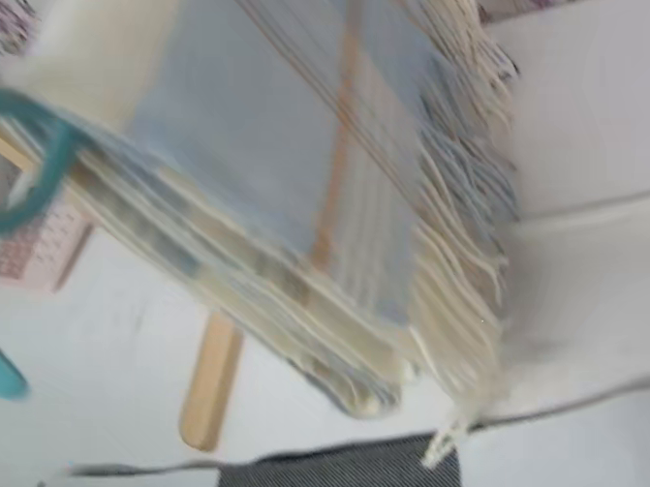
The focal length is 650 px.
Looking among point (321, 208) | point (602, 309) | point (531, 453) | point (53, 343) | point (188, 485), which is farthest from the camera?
point (53, 343)

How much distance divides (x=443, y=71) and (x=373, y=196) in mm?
109

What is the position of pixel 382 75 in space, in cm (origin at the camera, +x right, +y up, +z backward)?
(2.8, 7.0, -29.5)

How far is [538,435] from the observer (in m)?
0.341

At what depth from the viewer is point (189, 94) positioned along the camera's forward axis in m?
0.215

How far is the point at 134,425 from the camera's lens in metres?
0.536

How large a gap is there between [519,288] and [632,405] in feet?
0.360

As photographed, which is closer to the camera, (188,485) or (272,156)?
(272,156)

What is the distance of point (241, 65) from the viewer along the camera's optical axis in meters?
0.233

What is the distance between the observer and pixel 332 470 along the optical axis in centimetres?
40.5

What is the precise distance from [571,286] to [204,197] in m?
0.259

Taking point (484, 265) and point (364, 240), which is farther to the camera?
point (484, 265)

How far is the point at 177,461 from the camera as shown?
0.491 m

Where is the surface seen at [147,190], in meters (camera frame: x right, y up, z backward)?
(-0.053, 0.015, -0.219)

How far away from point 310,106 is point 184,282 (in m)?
0.076

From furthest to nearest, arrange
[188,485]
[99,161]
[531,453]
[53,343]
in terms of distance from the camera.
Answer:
1. [53,343]
2. [188,485]
3. [531,453]
4. [99,161]

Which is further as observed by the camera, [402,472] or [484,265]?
[402,472]

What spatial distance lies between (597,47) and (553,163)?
0.104 m

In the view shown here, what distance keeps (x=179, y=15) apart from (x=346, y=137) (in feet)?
0.246

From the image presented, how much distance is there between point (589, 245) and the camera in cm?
39.2

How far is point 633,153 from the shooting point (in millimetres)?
410

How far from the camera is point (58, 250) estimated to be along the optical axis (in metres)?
0.698

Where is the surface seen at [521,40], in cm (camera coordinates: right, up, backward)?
(16.5, 15.7, -52.2)
